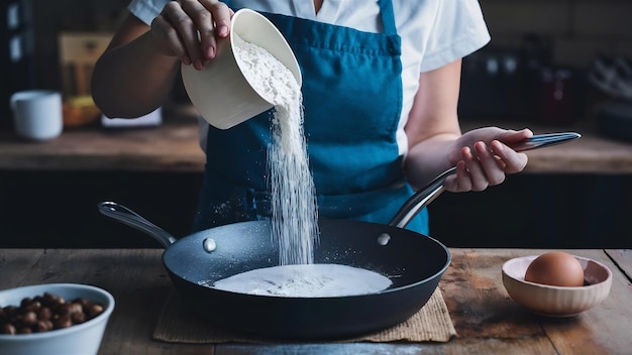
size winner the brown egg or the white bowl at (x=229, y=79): the white bowl
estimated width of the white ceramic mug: 0.11 m
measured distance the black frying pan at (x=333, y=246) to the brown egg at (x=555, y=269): 0.28 m
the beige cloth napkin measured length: 0.30 m
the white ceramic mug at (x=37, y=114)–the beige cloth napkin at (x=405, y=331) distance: 1.15 m
